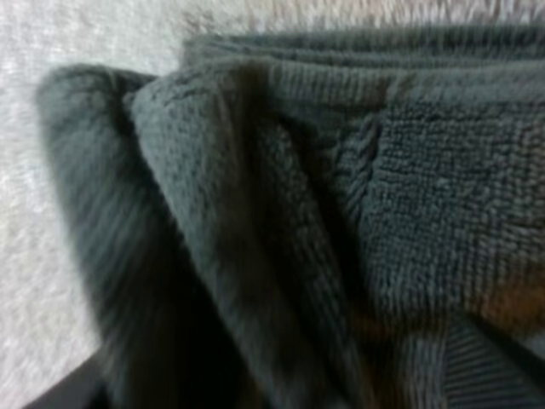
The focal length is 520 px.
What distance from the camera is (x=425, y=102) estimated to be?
127 mm

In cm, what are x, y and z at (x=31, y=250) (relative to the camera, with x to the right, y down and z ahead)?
(-9.6, 1.5, 20.3)

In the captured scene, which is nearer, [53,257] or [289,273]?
[289,273]

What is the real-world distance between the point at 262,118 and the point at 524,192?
0.07 meters

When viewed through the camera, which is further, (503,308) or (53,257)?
(53,257)

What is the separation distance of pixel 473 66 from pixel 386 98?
0.02 metres

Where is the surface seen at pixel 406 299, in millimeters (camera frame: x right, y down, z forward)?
(33, 22, 133)

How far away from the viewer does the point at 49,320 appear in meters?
0.21

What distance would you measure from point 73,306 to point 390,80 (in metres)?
0.15

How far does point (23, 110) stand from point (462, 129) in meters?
0.15

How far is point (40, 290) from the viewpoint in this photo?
207mm

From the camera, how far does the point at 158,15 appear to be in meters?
0.17

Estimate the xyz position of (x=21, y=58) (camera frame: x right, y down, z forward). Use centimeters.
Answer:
(-9.0, -5.4, 18.3)

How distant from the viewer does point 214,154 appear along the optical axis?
109mm

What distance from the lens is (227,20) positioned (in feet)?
0.47

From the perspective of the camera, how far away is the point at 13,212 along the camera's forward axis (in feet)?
0.66

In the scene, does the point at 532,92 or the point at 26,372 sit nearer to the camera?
the point at 532,92

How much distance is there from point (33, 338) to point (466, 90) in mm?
189

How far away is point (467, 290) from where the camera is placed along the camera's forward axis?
13.0cm

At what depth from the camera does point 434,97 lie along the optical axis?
127 mm

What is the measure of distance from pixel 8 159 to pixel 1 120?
1.5cm
